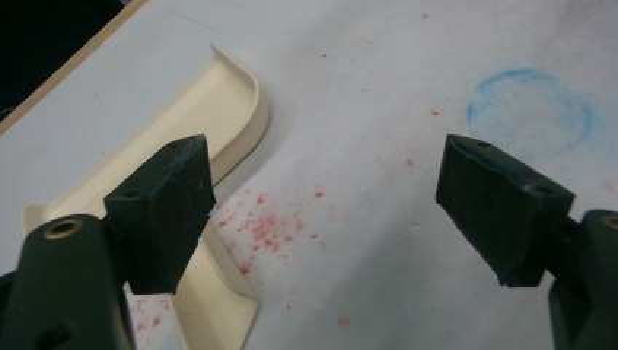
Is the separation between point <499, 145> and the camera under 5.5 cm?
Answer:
No
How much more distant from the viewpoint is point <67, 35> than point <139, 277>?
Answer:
130.6 cm
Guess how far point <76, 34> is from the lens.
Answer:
139.4 cm
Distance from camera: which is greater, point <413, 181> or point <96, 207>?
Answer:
Point <96, 207>
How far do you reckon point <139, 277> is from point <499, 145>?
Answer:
14.2 cm
